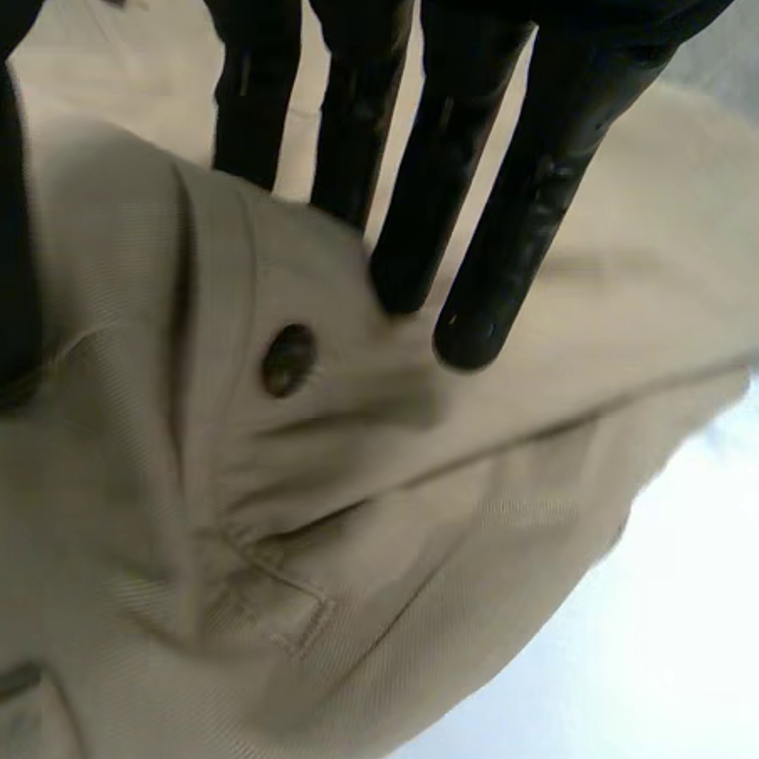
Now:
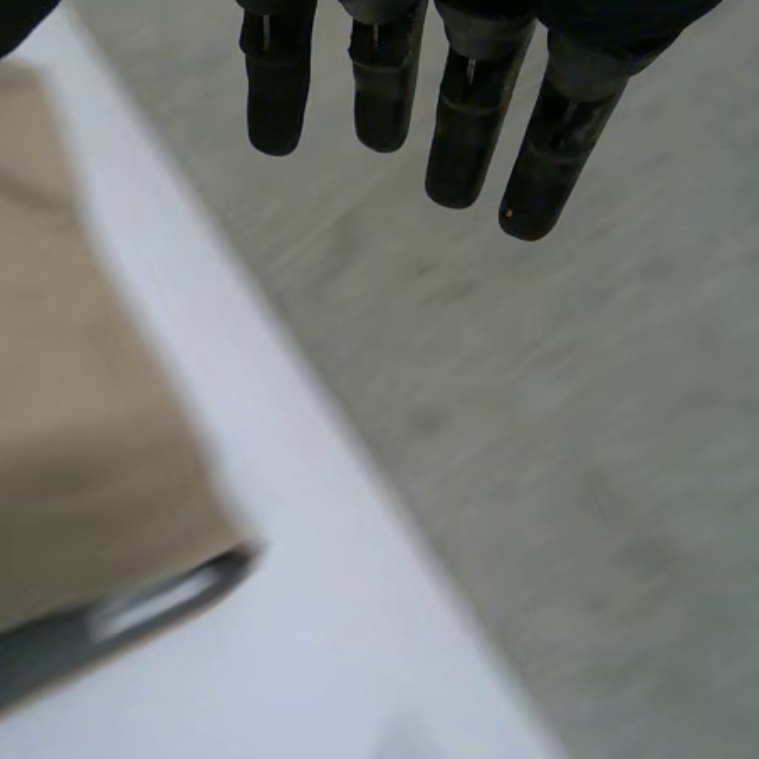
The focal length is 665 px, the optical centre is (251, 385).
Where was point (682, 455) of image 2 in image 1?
out of view
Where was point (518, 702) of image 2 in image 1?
out of view
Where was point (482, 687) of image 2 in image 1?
out of view
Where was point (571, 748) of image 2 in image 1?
out of view
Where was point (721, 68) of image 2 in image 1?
out of view
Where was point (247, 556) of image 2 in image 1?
out of view
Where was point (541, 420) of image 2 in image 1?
out of view
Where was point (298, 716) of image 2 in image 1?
out of view
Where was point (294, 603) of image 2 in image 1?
out of view
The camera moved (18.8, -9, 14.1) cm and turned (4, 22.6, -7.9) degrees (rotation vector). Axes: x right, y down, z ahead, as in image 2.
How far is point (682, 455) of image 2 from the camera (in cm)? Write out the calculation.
Match in image 1: out of view, so can't triangulate
Depth by eye ~ 49.9 cm
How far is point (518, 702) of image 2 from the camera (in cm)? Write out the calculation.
Match in image 1: out of view, so can't triangulate
Depth by eye ~ 57.4 cm
